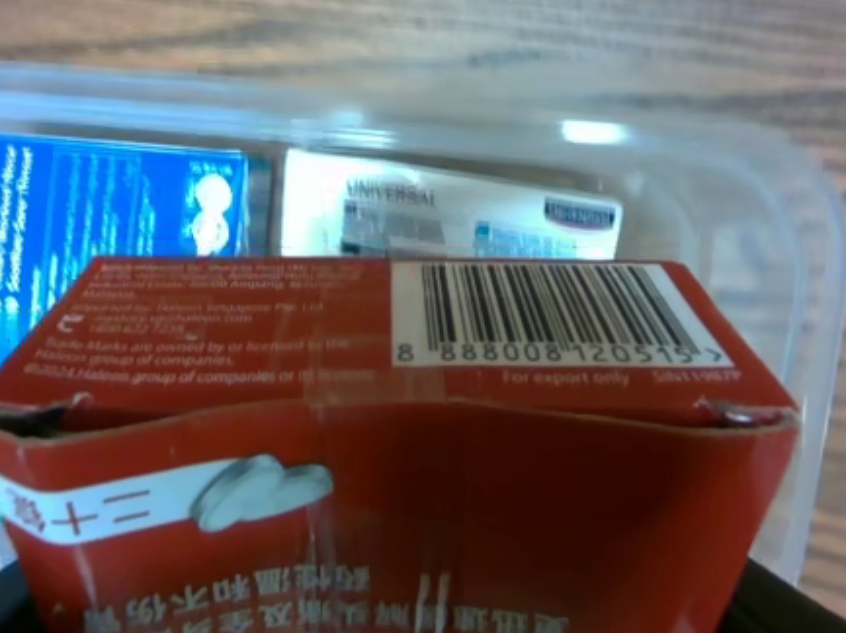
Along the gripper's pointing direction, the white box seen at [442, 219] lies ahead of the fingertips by 75 millimetres.
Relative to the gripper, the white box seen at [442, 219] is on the right.
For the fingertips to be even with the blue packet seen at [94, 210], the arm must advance 90 millimetres.
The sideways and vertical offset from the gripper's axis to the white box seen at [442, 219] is 15 millimetres to the right and 21 millimetres up.
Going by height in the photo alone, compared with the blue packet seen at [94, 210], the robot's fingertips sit lower.
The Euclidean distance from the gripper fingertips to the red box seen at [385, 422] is 46 millimetres.
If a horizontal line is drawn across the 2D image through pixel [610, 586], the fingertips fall above it.
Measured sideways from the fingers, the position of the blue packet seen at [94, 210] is 77 millimetres to the left.
